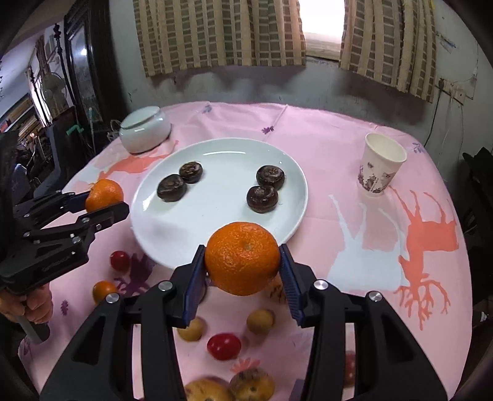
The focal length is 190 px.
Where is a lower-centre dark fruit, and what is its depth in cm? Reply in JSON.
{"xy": [172, 188], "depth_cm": 27.2}
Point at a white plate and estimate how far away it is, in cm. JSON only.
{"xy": [168, 230], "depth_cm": 24.8}
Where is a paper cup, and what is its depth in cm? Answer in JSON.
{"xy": [377, 162], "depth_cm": 20.9}
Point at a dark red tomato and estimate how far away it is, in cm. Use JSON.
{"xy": [225, 345], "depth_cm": 13.5}
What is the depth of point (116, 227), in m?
0.263
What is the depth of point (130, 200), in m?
0.299
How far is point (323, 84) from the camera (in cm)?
71.5
